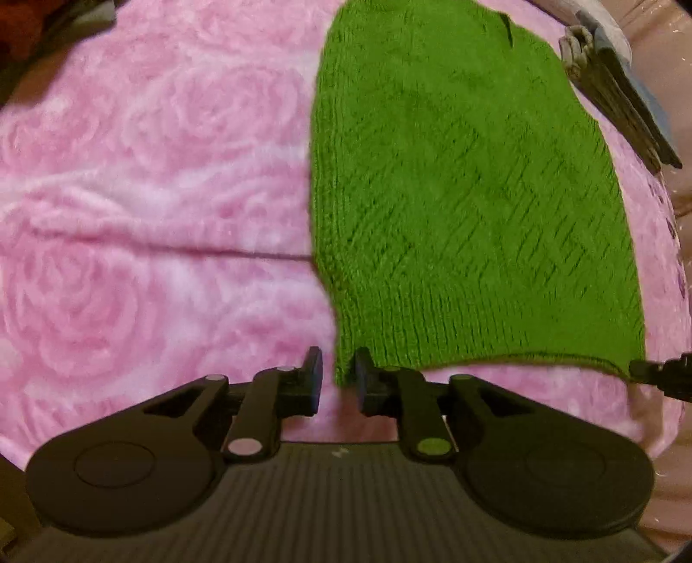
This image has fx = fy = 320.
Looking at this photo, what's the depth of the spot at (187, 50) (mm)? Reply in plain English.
The depth of the spot at (187, 50) is 205 mm.
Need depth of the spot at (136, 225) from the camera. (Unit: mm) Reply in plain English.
Relative to the camera, the spot at (136, 225) sits at a depth of 160 mm.
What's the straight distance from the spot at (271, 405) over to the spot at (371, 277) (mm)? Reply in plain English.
As the crow flies, the spot at (271, 405) to the spot at (371, 277) is 118 mm.
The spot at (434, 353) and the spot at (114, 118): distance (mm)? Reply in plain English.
The segment joining the spot at (434, 353) and the spot at (114, 118) has a length of 277 mm.
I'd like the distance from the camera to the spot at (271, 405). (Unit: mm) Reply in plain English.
The distance from the camera to the spot at (271, 405) comes out to 80 mm.
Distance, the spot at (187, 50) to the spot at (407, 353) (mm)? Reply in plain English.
As the crow flies, the spot at (187, 50) to the spot at (407, 353) is 296 mm.
